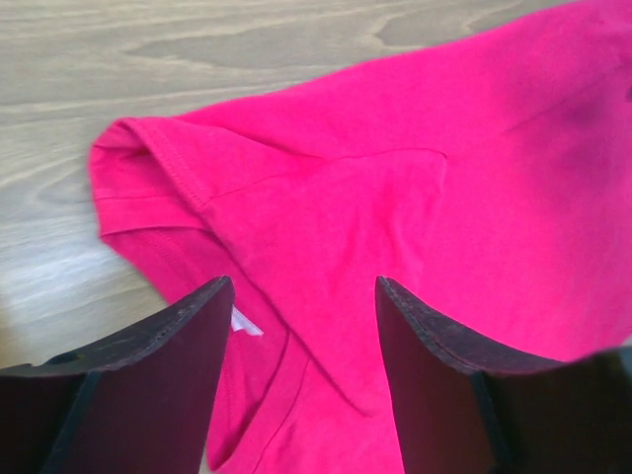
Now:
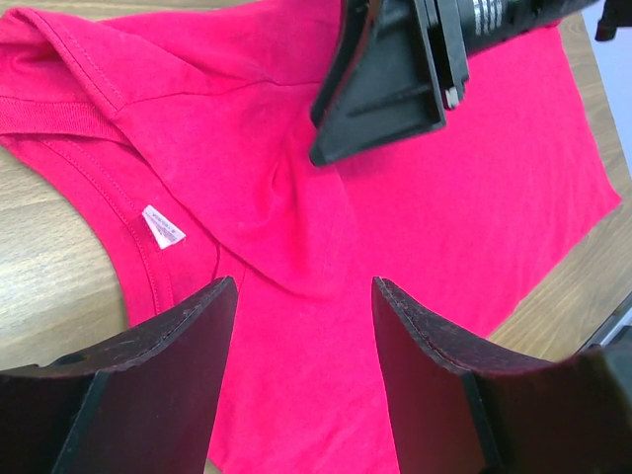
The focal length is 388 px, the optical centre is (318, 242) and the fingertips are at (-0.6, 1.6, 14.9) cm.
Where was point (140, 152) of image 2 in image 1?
[222, 240]
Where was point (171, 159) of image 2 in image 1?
[249, 244]
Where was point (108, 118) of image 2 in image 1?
[194, 210]
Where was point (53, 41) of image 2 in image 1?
[151, 148]
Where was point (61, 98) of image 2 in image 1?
[155, 193]
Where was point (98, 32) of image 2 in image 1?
[190, 133]
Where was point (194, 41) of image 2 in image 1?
[276, 125]
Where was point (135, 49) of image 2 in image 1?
[222, 144]
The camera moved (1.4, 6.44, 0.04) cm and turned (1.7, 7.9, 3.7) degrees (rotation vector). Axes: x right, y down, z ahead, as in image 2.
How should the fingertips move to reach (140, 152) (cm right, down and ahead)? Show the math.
Same point in image 1: (222, 240)
Lens distortion: small
Without the rotation = (222, 240) rotated by (-1.7, -7.9, -3.7) degrees = (163, 260)
Shift in y = 260 - 152 = 108 px
Pixels from centre = 260 - 242 = 18 px
Depth = (focal length · move down - pixels from centre · move ahead) / shift = (388 · 6.44 - 18 · 0.04) / 108 = (2498.72 - 0.72) / 108 = 2498 / 108 = 23.1 cm
Right of the camera = (x - centre x) · depth / focal length = (140 - 318) · 23.1 / 388 = -10.6 cm
Down from the camera = (y - centre y) · depth / focal length = (152 - 242) · 23.1 / 388 = -5.4 cm
Offset = (right, down, depth) - fingertips = (-10.6, -5.4, 23.1) - (-0.6, 1.6, 14.9) = (-10.0, -7.0, 8.2) cm
Between the fingers? no
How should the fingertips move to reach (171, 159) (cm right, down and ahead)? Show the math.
Same point in image 1: (249, 244)
Lens distortion: small
Without the rotation = (249, 244) rotated by (-1.7, -7.9, -3.7) degrees = (193, 262)
Shift in y = 262 - 159 = 103 px
Pixels from centre = 262 - 242 = 20 px
Depth = (focal length · move down - pixels from centre · move ahead) / shift = (388 · 6.44 - 20 · 0.04) / 103 = (2498.72 - 0.8) / 103 = 2497.92 / 103 = 24.3 cm
Right of the camera = (x - centre x) · depth / focal length = (171 - 318) · 24.3 / 388 = -9.2 cm
Down from the camera = (y - centre y) · depth / focal length = (159 - 242) · 24.3 / 388 = -5.2 cm
Offset = (right, down, depth) - fingertips = (-9.2, -5.2, 24.3) - (-0.6, 1.6, 14.9) = (-8.6, -6.8, 9.4) cm
Between the fingers? no
